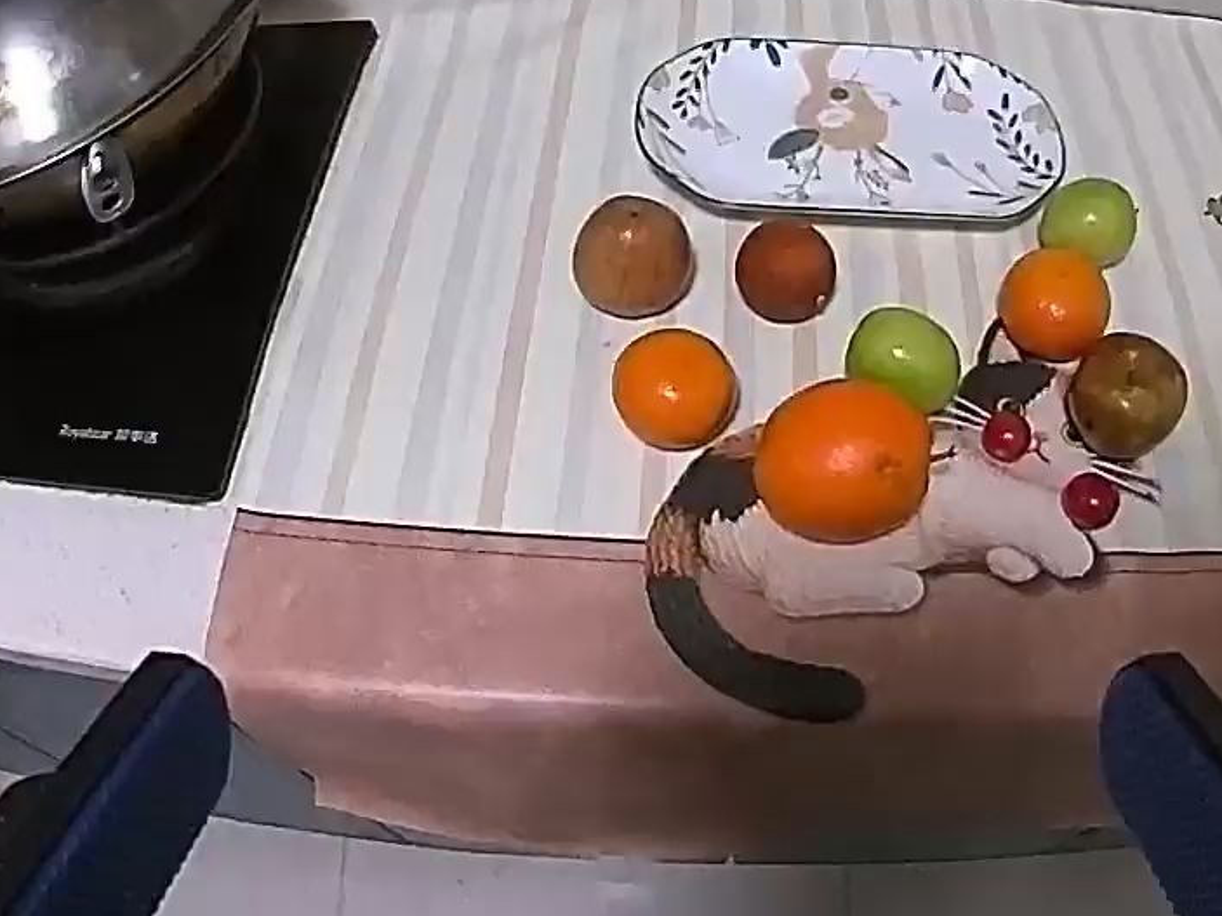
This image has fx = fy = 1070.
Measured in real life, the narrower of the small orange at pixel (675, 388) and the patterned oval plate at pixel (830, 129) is the small orange.
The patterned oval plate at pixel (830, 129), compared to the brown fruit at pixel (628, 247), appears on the right side in the image.
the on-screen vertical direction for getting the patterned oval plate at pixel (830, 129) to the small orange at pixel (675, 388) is down
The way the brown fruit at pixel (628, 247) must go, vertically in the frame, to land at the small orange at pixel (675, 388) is down.
